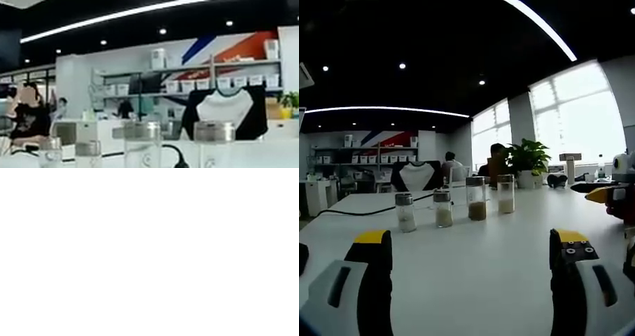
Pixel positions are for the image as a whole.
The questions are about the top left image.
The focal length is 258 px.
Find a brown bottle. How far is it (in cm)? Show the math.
Position in the image: (142, 167)
Edge pixels: (124, 163), (160, 163)
Span in the image = 160 - 124 = 36 px
Real span ≈ 5.2 cm
Distance = focal length × real span / span in the image = 258 × 5.2 / 36 = 37.3 cm
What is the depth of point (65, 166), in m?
0.642
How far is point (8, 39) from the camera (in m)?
1.963
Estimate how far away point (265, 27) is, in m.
4.501
